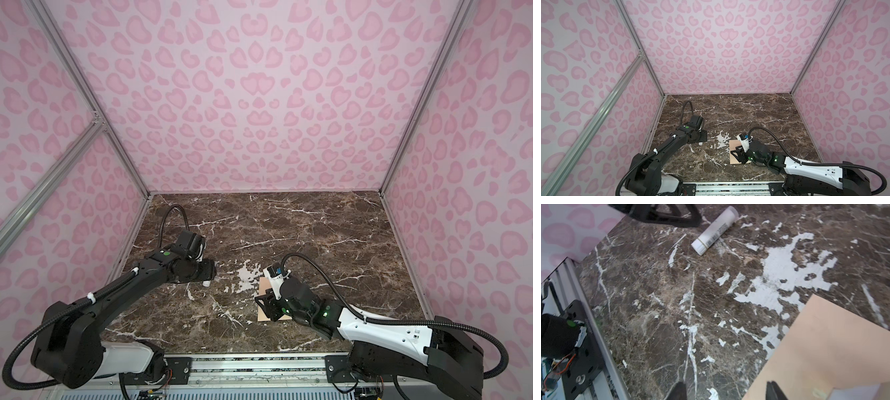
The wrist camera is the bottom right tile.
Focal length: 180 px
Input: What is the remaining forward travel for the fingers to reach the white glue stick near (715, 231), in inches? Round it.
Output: About 10in.
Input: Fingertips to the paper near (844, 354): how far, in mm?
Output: About 147mm.
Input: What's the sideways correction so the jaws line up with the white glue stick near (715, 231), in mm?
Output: Left: 12mm.
